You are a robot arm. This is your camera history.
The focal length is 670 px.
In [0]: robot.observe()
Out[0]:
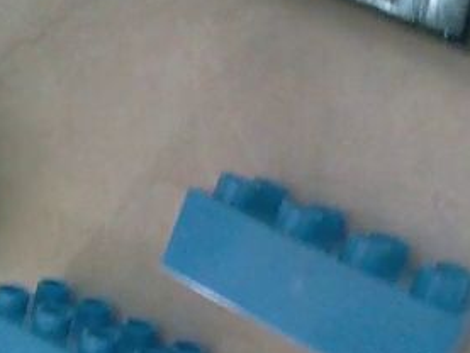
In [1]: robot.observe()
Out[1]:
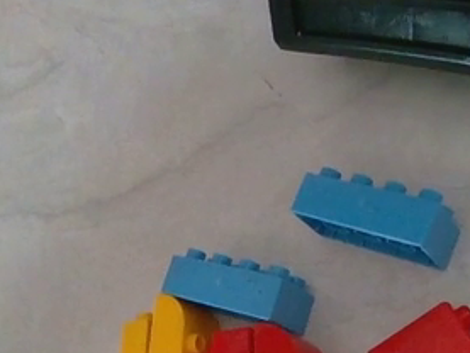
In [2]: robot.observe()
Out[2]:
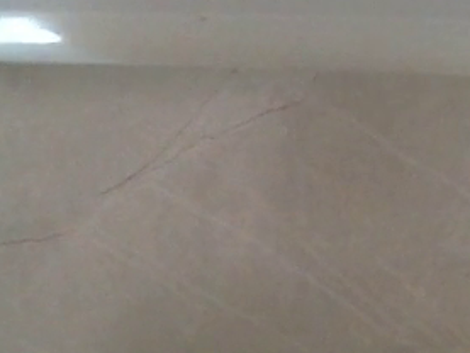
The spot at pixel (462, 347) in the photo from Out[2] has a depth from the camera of 9 cm.
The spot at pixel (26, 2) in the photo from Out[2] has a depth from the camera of 6 cm.
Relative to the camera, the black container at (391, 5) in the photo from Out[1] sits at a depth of 28 cm.
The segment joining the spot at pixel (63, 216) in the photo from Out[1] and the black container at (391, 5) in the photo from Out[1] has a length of 24 cm.
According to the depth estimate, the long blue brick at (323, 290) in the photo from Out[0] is 13 cm from the camera.
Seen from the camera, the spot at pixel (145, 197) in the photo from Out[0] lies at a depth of 19 cm.
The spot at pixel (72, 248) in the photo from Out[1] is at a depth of 41 cm.
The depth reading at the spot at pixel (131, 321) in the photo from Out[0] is 18 cm.
